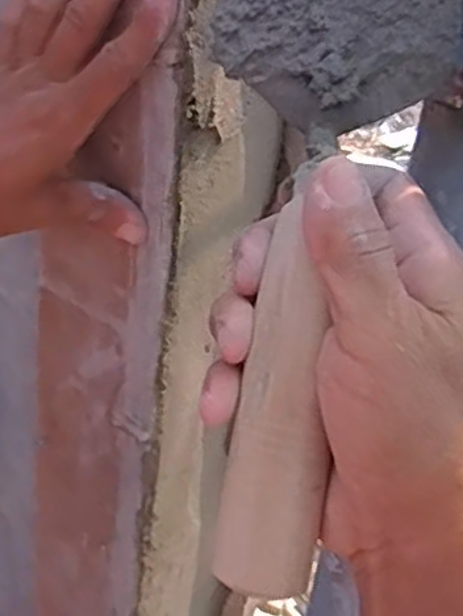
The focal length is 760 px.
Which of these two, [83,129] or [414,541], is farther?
[83,129]

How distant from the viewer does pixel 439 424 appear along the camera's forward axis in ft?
0.679

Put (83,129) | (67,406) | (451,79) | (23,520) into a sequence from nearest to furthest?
1. (451,79)
2. (83,129)
3. (67,406)
4. (23,520)

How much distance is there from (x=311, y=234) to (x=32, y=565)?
45.3 cm

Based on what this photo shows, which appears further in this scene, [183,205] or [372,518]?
[183,205]

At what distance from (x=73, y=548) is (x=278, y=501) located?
33.9 centimetres

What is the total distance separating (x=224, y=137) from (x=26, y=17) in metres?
0.113

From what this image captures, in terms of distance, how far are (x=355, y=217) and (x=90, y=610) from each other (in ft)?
1.355

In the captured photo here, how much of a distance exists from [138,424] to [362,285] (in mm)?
250

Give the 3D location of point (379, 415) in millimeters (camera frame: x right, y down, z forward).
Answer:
(39, 28, 210)

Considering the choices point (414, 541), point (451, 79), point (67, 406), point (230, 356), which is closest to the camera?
point (414, 541)

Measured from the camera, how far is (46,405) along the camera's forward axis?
49.7cm

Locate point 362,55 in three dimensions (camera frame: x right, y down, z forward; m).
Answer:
(0.048, -0.093, 0.275)

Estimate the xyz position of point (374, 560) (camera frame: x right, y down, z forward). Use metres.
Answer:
(0.040, 0.071, 0.227)

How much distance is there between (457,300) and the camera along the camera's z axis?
0.224 meters

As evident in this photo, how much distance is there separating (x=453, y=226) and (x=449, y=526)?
15.4cm

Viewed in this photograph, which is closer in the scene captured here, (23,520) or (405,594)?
(405,594)

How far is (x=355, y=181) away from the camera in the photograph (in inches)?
8.93

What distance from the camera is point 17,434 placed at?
0.544 m

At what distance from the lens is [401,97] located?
284 mm

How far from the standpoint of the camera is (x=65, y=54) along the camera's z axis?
338 mm

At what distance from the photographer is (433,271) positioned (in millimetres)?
231

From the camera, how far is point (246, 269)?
252 mm
